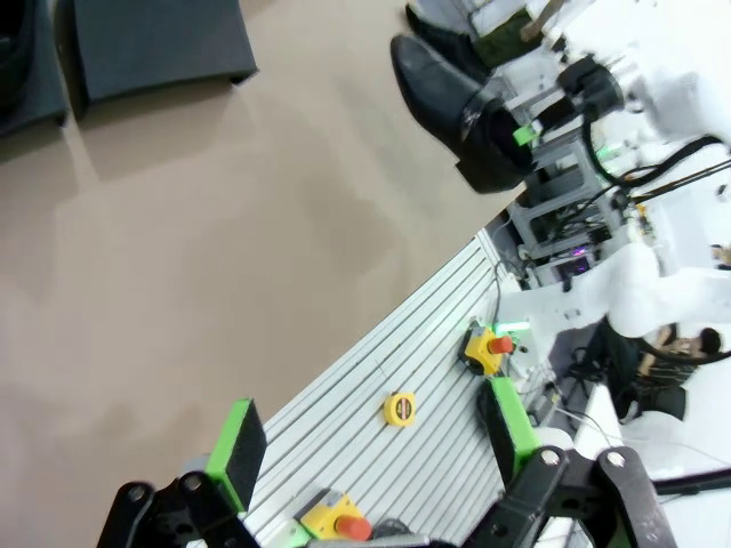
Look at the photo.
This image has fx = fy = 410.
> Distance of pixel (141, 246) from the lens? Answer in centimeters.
About 37.5 cm
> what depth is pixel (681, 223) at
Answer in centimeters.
About 284.1 cm
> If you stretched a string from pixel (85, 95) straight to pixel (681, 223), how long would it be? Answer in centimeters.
About 390.9 cm
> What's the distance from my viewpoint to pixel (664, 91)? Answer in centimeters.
About 45.3 cm
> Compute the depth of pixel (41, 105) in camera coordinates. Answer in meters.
About 0.266 m
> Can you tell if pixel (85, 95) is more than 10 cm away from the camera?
Yes
